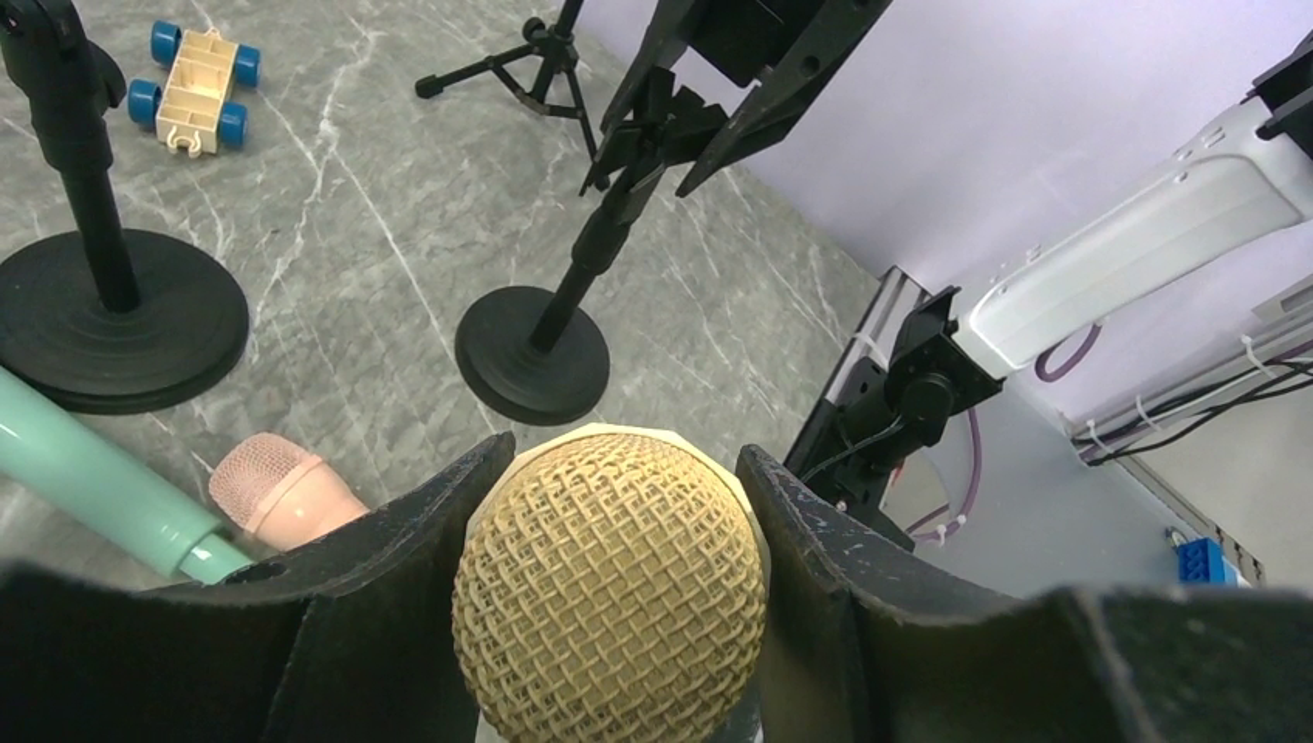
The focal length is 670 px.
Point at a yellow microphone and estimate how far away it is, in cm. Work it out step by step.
Pixel: (613, 576)
Endpoints: (455, 583), (767, 583)
Span in the image = 767 - 455 = 312 px
Physical span ~ 4.3 cm
Distance = focal length * physical span / span in the image = 670 * 4.3 / 312 = 9.2 cm
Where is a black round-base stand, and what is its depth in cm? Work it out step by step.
Pixel: (539, 386)
Endpoints: (464, 315), (599, 397)
Span in the image = sqrt((599 - 464)**2 + (397 - 315)**2) = 158 px
Physical span ~ 10.7 cm
Distance = focal length * physical span / span in the image = 670 * 10.7 / 158 = 45.4 cm
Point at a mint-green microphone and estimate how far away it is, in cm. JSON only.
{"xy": [56, 457], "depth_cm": 28.9}
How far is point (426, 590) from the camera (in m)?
0.089
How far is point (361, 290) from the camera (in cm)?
44.1
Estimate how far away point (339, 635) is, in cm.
6.5
